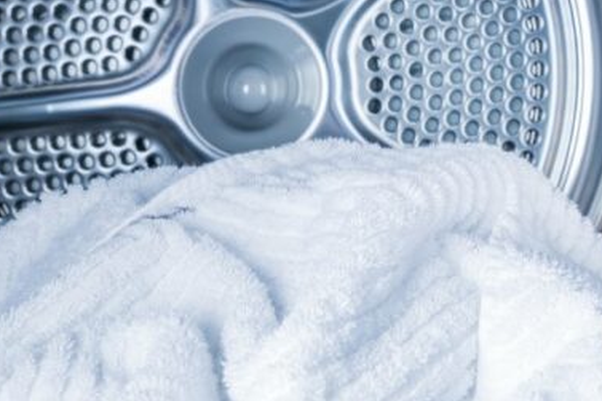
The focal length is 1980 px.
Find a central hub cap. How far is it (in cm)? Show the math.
Pixel: (251, 83)
Endpoints: (179, 99), (323, 67)
Span in the image = sqrt((323 - 179)^2 + (99 - 67)^2) = 148 px
Actual span ≈ 8.0 cm
Depth = focal length * actual span / span in the image = 1980 * 8.0 / 148 = 107.0 cm
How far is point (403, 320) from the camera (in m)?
0.813
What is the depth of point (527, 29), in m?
1.062
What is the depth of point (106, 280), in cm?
87.0
